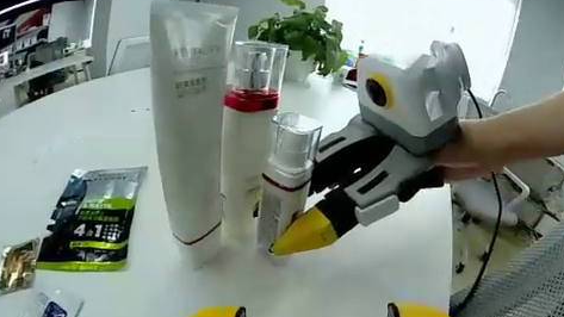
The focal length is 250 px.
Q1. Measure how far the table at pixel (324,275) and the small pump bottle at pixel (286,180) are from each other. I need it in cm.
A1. In the real scene, the table at pixel (324,275) and the small pump bottle at pixel (286,180) are separated by 10.0 cm, point to point.

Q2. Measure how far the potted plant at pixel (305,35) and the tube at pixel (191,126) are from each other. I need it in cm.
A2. In the real scene, the potted plant at pixel (305,35) and the tube at pixel (191,126) are separated by 81.8 cm, point to point.

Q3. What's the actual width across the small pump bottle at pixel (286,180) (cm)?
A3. A gripper closing on the small pump bottle at pixel (286,180) needs an opening of about 3.1 cm.

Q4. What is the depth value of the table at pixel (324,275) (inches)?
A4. The table at pixel (324,275) has a depth from the camera of 8.3 in.

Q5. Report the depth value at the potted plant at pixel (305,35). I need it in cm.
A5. Measured from the camera, the potted plant at pixel (305,35) is 76.3 cm away.

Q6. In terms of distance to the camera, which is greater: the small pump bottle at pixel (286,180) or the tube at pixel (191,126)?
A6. Of the pair the small pump bottle at pixel (286,180) and the tube at pixel (191,126), the one farther out is the small pump bottle.

